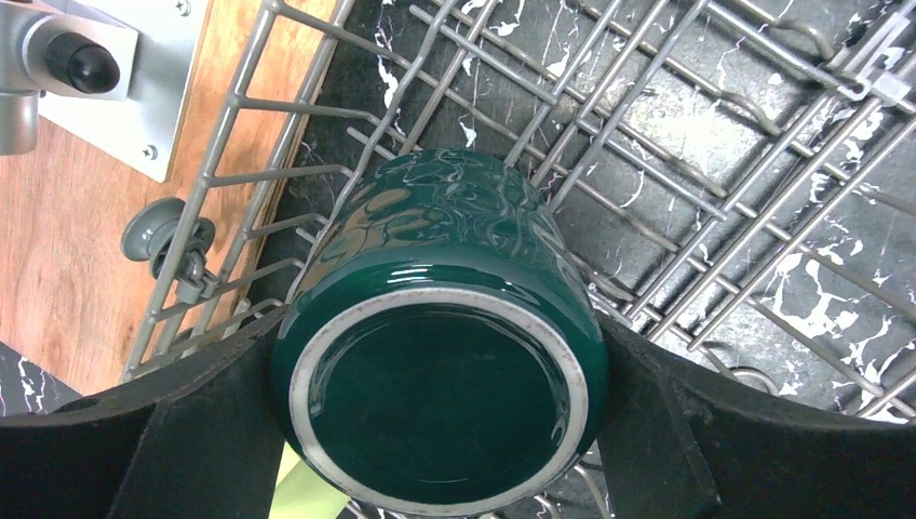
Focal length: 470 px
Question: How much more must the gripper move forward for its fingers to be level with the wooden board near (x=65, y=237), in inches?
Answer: Roughly 4.2 inches ahead of the tips.

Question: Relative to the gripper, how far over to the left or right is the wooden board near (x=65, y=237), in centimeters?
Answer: My estimate is 22.9 centimeters to the left.

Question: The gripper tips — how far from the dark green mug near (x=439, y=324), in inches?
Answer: That's about 2.0 inches.

